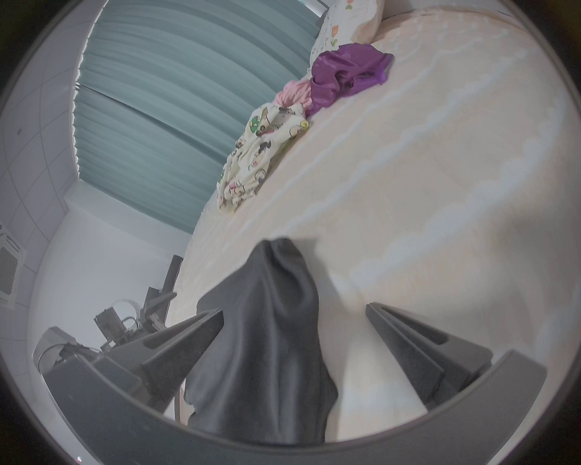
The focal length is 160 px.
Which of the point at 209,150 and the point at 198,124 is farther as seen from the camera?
the point at 209,150

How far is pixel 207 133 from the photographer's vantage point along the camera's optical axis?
1.277 m

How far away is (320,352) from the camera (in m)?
0.087

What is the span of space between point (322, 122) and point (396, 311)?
27.4cm

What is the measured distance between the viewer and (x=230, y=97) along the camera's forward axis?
1.048m

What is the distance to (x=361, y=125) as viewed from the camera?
0.142 meters

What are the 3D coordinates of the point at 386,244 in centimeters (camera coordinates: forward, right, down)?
(8.5, 5.8, 0.7)

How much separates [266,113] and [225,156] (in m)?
1.461

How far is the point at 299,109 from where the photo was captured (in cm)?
27.2

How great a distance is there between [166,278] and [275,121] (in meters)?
2.724

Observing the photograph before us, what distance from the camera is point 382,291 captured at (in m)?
0.076

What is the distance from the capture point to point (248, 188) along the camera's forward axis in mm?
305

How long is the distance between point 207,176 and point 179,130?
614 mm

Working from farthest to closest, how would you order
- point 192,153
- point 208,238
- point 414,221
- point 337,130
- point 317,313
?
point 192,153, point 208,238, point 337,130, point 317,313, point 414,221

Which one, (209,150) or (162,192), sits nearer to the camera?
(209,150)

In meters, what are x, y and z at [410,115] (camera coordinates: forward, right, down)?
(0.095, 0.107, -0.104)

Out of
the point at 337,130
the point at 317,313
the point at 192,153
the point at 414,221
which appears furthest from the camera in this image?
the point at 192,153

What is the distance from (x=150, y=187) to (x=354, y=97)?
100.98 inches

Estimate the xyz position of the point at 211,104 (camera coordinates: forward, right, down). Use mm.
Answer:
(1063, -703, -1157)

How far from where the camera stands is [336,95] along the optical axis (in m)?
0.209

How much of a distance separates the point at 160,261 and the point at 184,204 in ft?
3.482

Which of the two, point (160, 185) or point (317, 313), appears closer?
point (317, 313)

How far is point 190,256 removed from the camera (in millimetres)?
860
